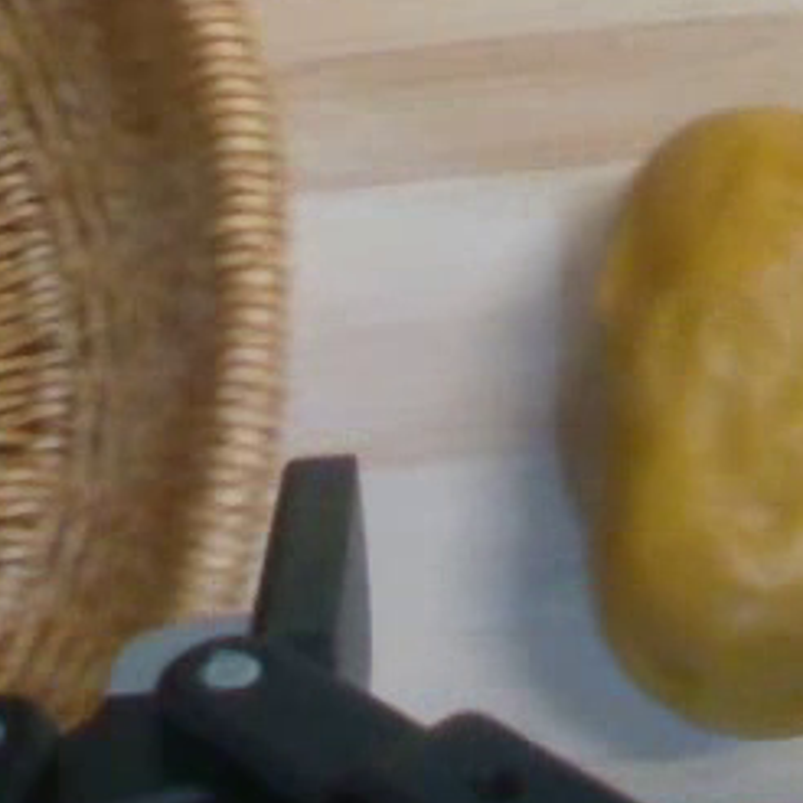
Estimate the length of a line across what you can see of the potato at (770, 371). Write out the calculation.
Physical span ~ 9.3 cm
Opposite edges: (770, 109), (770, 739)
Span in the image = 739 - 109 = 630 px
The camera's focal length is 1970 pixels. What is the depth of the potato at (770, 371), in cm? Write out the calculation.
Distance from the camera = focal length * physical span / span in the image = 1970 * 9.3 / 630 = 29.1 cm
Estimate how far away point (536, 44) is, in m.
0.34
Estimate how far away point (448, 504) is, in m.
0.32
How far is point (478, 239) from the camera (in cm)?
33.4
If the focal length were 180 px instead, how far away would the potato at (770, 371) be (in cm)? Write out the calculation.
Distance from the camera = focal length * physical span / span in the image = 180 * 9.3 / 630 = 2.7 cm
